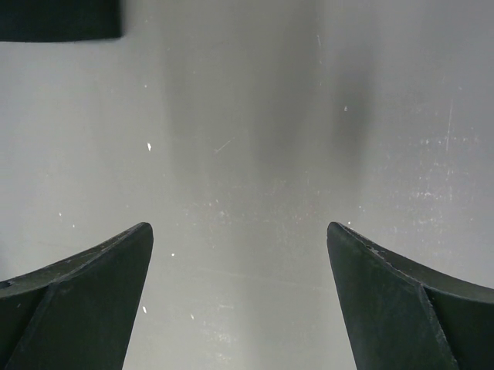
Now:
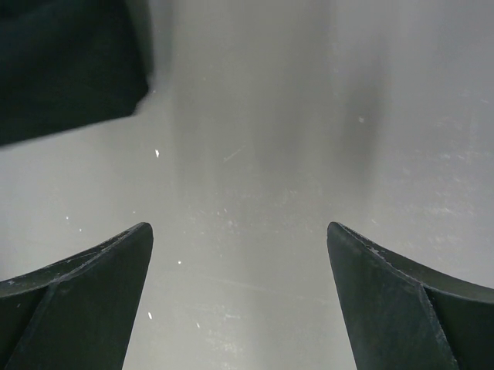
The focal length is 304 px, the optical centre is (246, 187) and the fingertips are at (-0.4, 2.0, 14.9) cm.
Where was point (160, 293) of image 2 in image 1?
[155, 286]
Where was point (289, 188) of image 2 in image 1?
[279, 178]
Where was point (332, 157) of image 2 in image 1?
[320, 147]
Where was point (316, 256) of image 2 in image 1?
[306, 243]
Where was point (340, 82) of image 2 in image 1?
[328, 75]
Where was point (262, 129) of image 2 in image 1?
[252, 121]
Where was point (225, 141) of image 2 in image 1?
[215, 132]
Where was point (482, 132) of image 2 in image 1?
[460, 118]
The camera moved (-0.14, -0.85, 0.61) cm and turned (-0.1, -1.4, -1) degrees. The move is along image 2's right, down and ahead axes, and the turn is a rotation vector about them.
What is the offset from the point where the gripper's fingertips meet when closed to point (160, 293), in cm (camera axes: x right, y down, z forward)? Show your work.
Match in image 1: (155, 286)
Lens distortion: small
With the camera's turn undone = (155, 286) rotated by (0.1, 1.4, 1) degrees = (161, 283)
Shift in y = 283 - 293 = -10 px
Pixels from centre = 283 - 187 = 96 px
Depth = (focal length * move down - pixels from centre * move ahead) / shift = (304 * (-0.85) - 96 * 0.61) / (-10) = (-258.4 - 58.56) / (-10) = -316.96 / (-10) = 31.7 cm
Right of the camera = (x - centre x) * depth / focal length = (160 - 246) * 31.7 / 304 = -9.0 cm
Down from the camera = (y - centre y) * depth / focal length = (293 - 187) * 31.7 / 304 = 11.1 cm
From the fingertips = (right, down, depth) - fingertips = (-9.0, 11.1, 31.7) - (-0.4, 2.0, 14.9) = (-8.6, 9.1, 16.8) cm
Is that point where the fingertips would close? no
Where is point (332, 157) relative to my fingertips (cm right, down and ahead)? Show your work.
Match in image 1: (320, 147)
Lens distortion: small, but there's too little parallax to triangulate reliably
Depth: about 20.8 cm
Right of the camera = (x - centre x) * depth / focal length = (332 - 246) * 20.8 / 304 = 5.9 cm
Down from the camera = (y - centre y) * depth / focal length = (157 - 187) * 20.8 / 304 = -2.1 cm
From the fingertips = (right, down, depth) - fingertips = (5.9, -2.1, 20.8) - (-0.4, 2.0, 14.9) = (6.3, -4.1, 5.9) cm
Is that point where the fingertips would close? no
